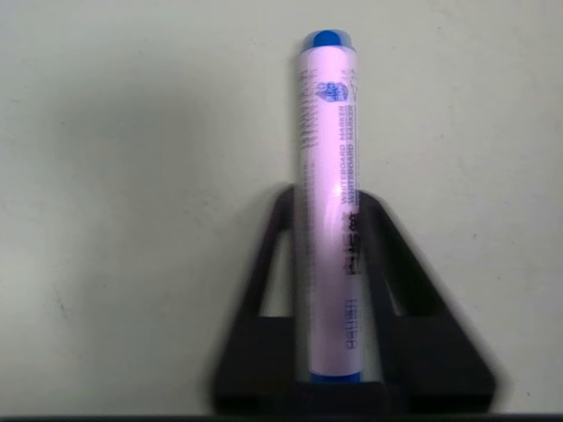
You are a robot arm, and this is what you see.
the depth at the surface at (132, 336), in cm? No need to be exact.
Somewhere near 12 centimeters.

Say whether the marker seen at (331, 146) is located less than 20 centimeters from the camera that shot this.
yes

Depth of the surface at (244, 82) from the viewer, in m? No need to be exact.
Roughly 0.13 meters.

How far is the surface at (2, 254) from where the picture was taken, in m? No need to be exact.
About 0.13 meters.

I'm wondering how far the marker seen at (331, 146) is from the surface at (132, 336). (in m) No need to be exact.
approx 0.10 meters

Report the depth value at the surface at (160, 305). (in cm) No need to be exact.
Maybe 12 centimeters.

